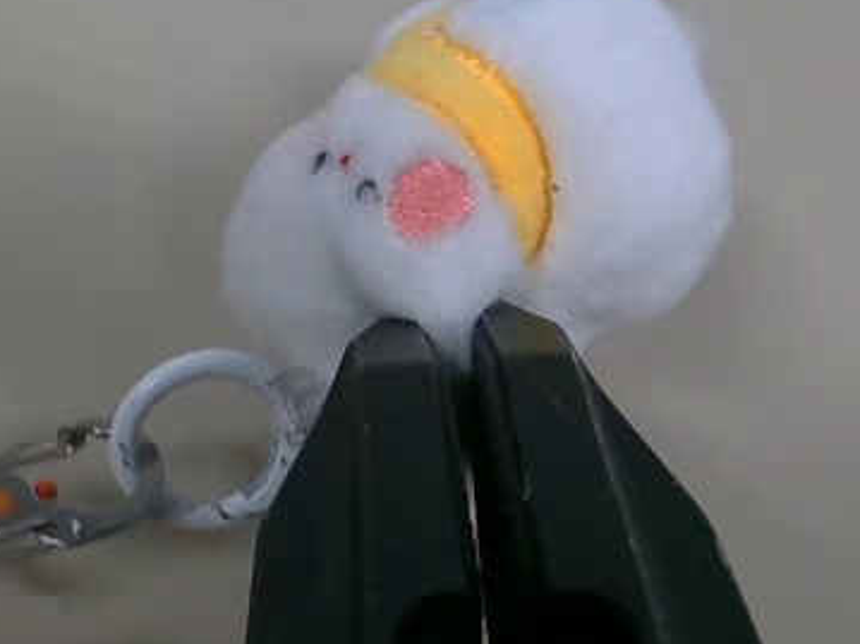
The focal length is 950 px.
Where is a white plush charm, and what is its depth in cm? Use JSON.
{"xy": [535, 154], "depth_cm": 9.8}
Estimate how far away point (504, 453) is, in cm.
7.1
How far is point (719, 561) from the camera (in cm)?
6.4
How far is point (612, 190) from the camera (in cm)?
9.9
